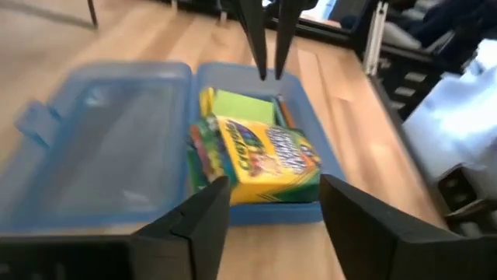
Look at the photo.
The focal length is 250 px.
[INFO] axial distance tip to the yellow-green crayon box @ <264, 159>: 8 centimeters
